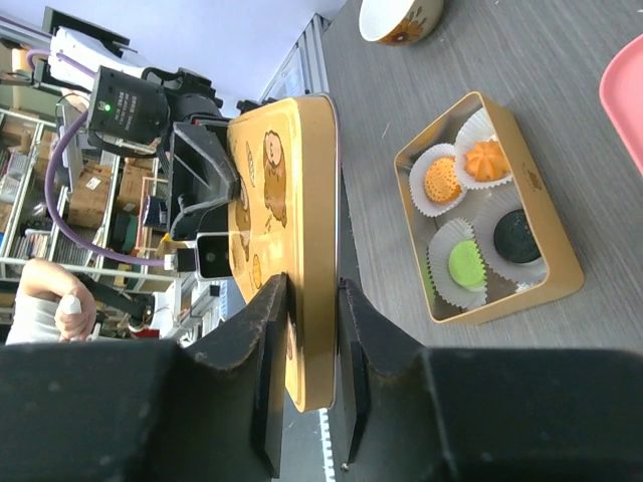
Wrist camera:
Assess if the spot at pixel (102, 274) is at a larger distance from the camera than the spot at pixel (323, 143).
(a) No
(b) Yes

b

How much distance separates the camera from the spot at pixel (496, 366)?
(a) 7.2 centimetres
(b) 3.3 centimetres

b

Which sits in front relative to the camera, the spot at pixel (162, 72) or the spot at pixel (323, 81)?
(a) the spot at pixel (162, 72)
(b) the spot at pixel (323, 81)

a

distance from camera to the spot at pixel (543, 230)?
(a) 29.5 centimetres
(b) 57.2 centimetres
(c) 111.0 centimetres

a

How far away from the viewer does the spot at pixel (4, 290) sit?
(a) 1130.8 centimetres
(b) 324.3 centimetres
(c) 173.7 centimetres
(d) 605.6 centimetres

b

